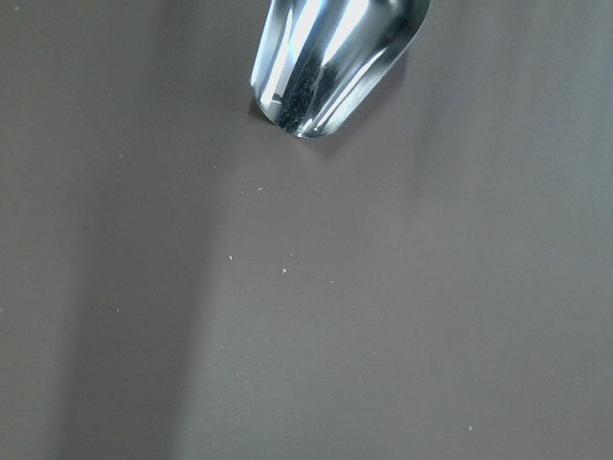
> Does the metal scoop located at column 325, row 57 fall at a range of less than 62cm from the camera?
Yes.
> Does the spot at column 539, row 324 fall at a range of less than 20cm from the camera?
No.
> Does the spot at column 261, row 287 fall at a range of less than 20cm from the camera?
No.
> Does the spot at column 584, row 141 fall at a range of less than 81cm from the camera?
Yes.
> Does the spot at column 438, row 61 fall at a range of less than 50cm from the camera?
Yes.
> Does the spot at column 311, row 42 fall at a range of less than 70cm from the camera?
Yes.
